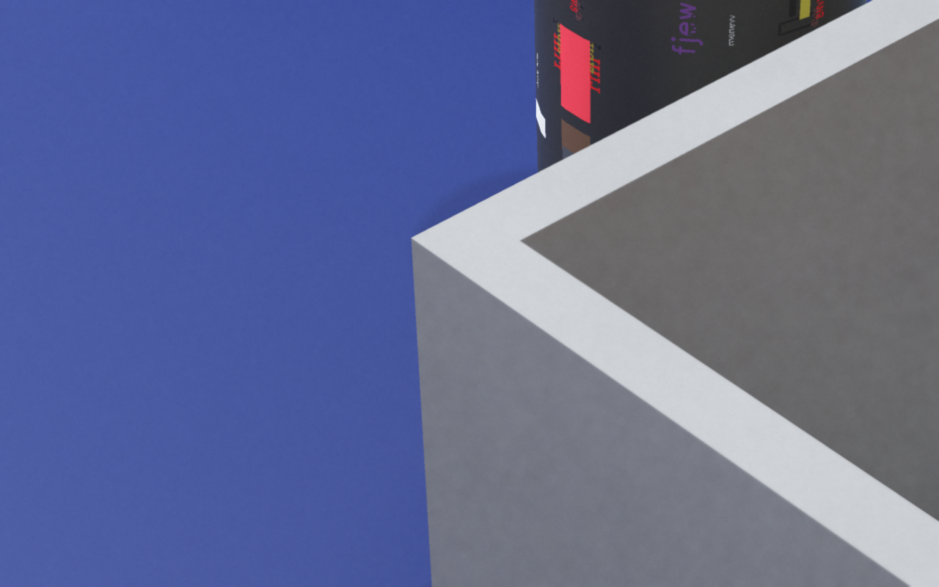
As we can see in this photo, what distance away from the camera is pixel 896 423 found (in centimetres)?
45.1

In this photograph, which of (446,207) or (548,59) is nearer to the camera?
(548,59)

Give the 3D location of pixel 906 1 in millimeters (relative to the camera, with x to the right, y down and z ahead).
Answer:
(70, -47, 405)

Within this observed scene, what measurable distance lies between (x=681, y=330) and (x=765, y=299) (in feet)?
0.063

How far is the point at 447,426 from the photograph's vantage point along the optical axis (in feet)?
1.227

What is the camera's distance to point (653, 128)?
1.242 ft

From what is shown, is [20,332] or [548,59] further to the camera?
[20,332]

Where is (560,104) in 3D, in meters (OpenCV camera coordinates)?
(0.017, -0.034, 0.459)

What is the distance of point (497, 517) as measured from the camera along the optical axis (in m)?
0.374

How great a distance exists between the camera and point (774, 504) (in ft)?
1.034

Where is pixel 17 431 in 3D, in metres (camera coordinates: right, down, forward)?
(-0.092, 0.028, 0.514)

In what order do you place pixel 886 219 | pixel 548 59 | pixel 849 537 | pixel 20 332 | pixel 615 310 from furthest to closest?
pixel 20 332 → pixel 548 59 → pixel 886 219 → pixel 615 310 → pixel 849 537

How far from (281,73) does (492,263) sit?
0.273m

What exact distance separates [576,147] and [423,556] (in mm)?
84

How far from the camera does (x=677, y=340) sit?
0.394 m

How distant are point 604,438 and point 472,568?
0.179ft

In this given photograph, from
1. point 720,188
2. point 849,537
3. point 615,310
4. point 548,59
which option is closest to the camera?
point 849,537

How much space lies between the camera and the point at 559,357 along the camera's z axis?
0.341 metres

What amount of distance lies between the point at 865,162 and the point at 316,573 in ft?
0.455

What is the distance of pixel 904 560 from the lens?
30.3 centimetres

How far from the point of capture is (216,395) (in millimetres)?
520

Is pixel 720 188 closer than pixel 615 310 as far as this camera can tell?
No

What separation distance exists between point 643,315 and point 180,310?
18.2 cm
